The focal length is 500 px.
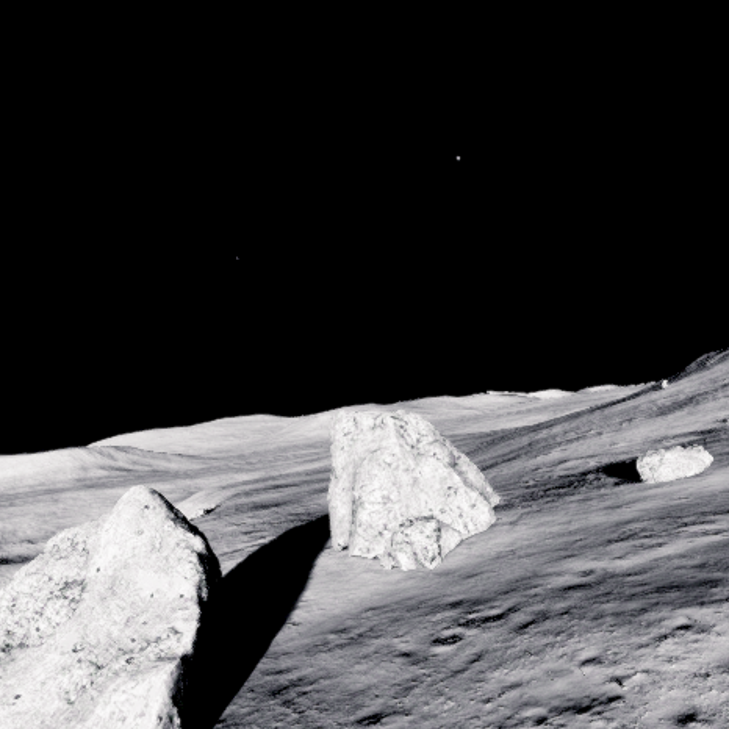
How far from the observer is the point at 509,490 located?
998 inches

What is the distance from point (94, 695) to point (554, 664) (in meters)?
9.00

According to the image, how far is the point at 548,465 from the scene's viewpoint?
30.9 meters

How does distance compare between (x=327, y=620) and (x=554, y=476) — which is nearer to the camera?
(x=327, y=620)

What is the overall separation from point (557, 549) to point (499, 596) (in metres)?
3.26

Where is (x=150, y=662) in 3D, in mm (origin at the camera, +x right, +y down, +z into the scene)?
(-4474, 6306, 9987)

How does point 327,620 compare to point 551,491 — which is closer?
point 327,620

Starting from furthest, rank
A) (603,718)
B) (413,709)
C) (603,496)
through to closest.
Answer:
(603,496), (413,709), (603,718)

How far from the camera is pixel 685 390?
47466 millimetres

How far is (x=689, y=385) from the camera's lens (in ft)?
167

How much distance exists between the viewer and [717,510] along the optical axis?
1394cm

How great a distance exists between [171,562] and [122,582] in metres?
1.26

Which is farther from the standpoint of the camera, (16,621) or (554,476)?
(554,476)

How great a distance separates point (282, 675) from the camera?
12032 mm

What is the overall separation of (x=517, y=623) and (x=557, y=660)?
2.04m

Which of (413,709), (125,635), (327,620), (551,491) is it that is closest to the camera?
(413,709)

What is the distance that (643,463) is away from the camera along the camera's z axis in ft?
63.9

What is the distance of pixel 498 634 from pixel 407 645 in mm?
2297

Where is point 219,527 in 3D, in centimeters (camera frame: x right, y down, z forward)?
(-1251, 1445, 4225)

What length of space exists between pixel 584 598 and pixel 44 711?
37.4ft

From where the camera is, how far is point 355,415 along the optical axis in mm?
22155

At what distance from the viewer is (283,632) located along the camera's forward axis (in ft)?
49.3

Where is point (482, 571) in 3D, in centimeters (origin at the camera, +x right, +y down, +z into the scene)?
(363, 648, 1484)
